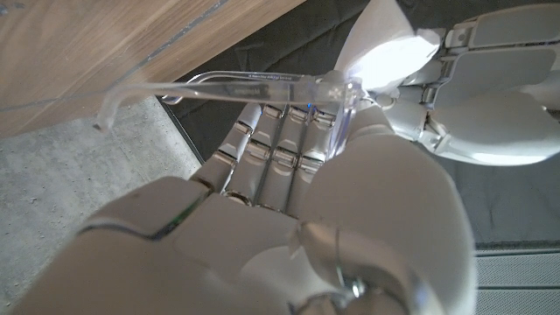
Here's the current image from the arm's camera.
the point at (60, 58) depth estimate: 24.9 centimeters
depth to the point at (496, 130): 10.8 centimeters
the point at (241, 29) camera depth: 46.5 centimeters
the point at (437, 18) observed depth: 43.2 centimeters
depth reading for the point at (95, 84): 38.0 centimeters
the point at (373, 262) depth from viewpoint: 4.8 centimeters
